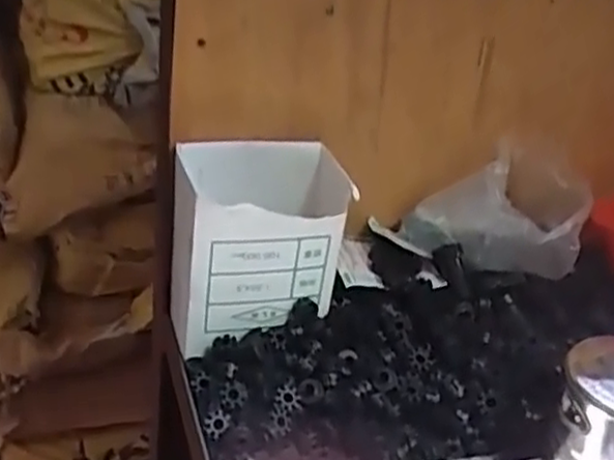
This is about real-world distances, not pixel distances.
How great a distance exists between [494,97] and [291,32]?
0.21 metres

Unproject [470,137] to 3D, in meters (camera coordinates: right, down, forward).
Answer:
(0.142, -0.081, 0.659)

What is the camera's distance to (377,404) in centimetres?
54.6

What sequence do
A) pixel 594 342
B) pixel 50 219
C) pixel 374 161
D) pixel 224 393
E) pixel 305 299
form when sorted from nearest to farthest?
pixel 594 342 → pixel 224 393 → pixel 305 299 → pixel 374 161 → pixel 50 219

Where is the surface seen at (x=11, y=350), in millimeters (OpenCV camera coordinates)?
(-412, 168, 1025)

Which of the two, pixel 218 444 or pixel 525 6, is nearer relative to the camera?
pixel 218 444

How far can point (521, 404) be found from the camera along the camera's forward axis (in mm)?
525

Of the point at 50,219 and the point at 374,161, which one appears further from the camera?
the point at 50,219

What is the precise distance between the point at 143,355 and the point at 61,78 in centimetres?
42.7

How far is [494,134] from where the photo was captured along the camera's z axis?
0.67 m

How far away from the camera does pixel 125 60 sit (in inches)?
41.05

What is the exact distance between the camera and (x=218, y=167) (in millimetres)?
562

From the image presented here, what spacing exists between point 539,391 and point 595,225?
18.7 cm

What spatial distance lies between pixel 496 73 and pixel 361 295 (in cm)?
21.5

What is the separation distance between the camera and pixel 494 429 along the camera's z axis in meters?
0.52

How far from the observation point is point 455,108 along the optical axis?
63.1 cm

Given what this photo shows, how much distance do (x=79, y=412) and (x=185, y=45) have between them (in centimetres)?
87.9

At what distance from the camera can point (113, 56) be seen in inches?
41.00

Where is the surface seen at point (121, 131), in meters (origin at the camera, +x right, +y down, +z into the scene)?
(-0.261, -0.139, 1.048)

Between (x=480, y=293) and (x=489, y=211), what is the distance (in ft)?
0.22

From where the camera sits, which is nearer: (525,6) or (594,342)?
(594,342)

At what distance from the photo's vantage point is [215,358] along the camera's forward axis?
55.8cm

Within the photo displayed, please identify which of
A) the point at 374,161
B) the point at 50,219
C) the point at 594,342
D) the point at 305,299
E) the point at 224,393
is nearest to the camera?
the point at 594,342
